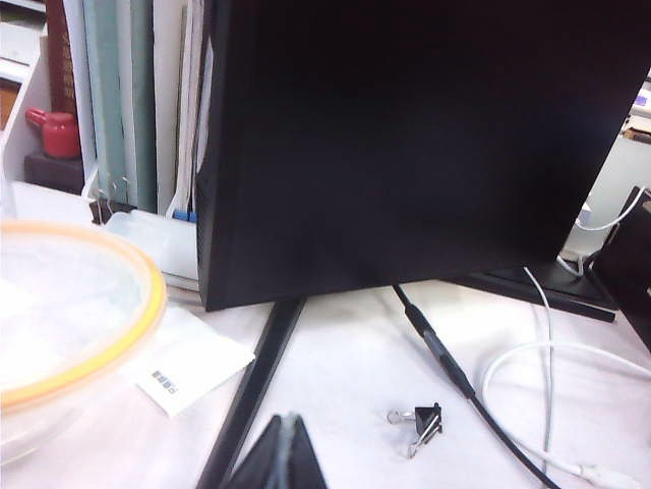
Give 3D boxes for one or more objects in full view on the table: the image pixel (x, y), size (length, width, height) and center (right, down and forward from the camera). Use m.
- black binder clip: [428, 421], [0.031, 0.031, 0.024], [0.058, 0.115, 0.306] m

